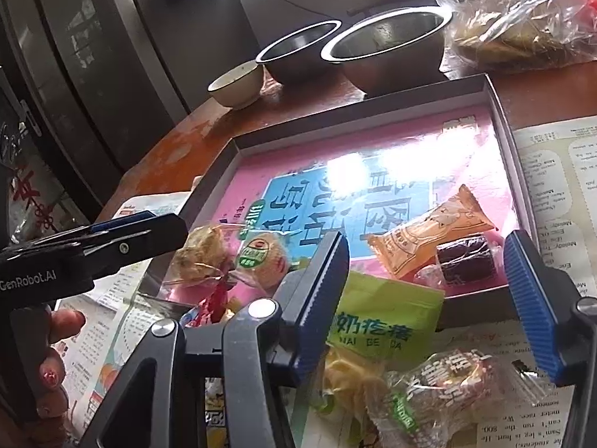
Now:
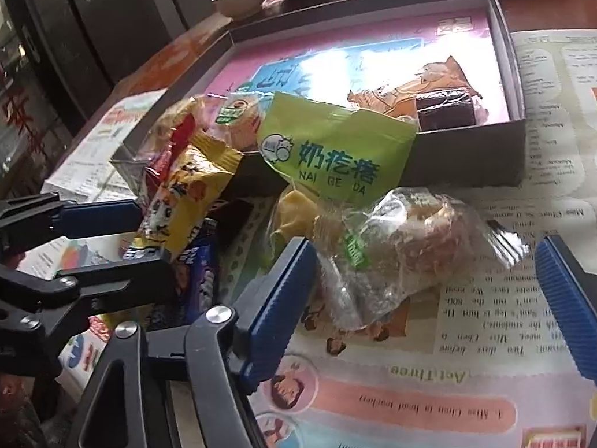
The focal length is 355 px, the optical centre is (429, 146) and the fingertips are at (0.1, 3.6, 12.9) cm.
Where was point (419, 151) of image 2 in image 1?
[447, 310]
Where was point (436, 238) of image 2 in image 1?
[473, 397]
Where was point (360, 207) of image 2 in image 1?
[401, 371]
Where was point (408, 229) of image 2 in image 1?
[448, 395]
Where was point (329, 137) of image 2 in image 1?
[363, 309]
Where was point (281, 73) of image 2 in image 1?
[293, 191]
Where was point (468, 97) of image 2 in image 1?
[487, 247]
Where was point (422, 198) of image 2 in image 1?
[455, 362]
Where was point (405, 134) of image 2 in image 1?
[433, 301]
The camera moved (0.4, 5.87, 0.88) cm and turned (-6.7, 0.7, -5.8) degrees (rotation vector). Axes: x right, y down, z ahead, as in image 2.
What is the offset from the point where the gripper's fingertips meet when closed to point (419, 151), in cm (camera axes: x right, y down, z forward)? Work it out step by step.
In image 1: (447, 310)
Lens distortion: too large to triangulate
Depth ≈ 16.2 cm
Right of the camera = (x - centre x) × depth / focal length = (419 - 429) × 16.2 / 355 = -0.5 cm
Down from the camera = (y - centre y) × depth / focal length = (151 - 146) × 16.2 / 355 = 0.2 cm
From the fingertips = (right, down, depth) - fingertips = (-0.5, 0.2, 16.2) - (0.1, 3.6, 12.9) = (-0.6, -3.4, 3.3) cm
Is that point where the fingertips would close? no
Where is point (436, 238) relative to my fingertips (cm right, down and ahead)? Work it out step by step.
In image 1: (473, 397)
Lens distortion: too large to triangulate
Depth ≈ 12.7 cm
Right of the camera = (x - centre x) × depth / focal length = (436 - 429) × 12.7 / 355 = 0.3 cm
Down from the camera = (y - centre y) × depth / focal length = (238 - 146) × 12.7 / 355 = 3.3 cm
From the fingertips = (right, down, depth) - fingertips = (0.3, 3.3, 12.7) - (0.1, 3.6, 12.9) = (0.2, -0.3, -0.2) cm
Is that point where the fingertips would close? yes
